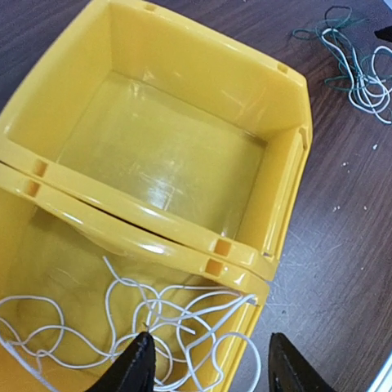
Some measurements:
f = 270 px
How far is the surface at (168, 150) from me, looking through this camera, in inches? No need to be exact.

about 8 in

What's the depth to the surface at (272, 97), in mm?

about 170 mm

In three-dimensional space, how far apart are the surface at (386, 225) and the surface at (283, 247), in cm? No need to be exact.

about 14 cm

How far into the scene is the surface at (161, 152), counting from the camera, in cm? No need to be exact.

about 20 cm

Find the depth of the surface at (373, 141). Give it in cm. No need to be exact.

about 26 cm

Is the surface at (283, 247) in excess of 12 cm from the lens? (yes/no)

yes

